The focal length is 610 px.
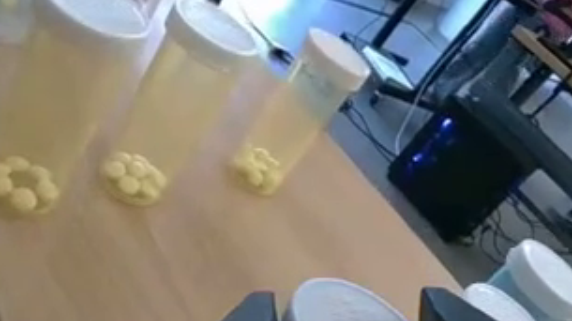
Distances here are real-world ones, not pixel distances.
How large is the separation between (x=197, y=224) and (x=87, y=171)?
0.130 ft

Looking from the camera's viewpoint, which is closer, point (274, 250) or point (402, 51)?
point (274, 250)

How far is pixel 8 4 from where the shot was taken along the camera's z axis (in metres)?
0.21

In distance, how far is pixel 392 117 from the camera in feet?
11.03

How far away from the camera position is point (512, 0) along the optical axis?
2819mm

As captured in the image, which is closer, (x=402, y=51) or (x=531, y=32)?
(x=531, y=32)

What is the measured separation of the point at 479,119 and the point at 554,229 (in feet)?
2.44

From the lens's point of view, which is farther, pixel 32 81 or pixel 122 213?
pixel 122 213

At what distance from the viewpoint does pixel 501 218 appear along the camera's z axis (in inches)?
115.97

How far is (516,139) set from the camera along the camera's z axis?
2405mm

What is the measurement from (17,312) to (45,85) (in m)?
0.05

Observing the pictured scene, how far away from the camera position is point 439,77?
344.8 cm

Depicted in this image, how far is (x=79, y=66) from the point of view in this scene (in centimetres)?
14.3

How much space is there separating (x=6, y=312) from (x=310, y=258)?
0.12m

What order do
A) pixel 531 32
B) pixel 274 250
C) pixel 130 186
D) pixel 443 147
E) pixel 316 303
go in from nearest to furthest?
pixel 316 303
pixel 130 186
pixel 274 250
pixel 531 32
pixel 443 147

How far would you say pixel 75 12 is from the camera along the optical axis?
0.446ft

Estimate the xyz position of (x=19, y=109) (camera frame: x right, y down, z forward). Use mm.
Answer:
(-67, -13, 156)

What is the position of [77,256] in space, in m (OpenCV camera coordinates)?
(-0.057, 0.026, 0.165)

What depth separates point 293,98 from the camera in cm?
22.2

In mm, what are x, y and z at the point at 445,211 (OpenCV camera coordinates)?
(702, 225, 2663)

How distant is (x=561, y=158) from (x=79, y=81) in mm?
2443

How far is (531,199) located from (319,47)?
9.347 feet

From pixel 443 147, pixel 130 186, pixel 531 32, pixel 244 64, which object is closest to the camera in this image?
pixel 244 64
